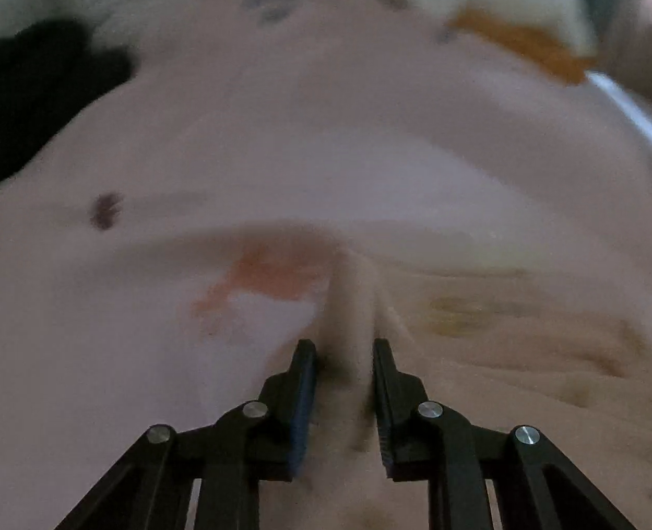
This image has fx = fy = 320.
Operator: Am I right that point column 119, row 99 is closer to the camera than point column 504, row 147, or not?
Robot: no
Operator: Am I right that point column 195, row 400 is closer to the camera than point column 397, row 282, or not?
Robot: yes
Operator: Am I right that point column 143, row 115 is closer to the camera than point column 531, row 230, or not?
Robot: no
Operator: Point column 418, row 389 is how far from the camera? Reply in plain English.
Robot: Around 3.5 inches.
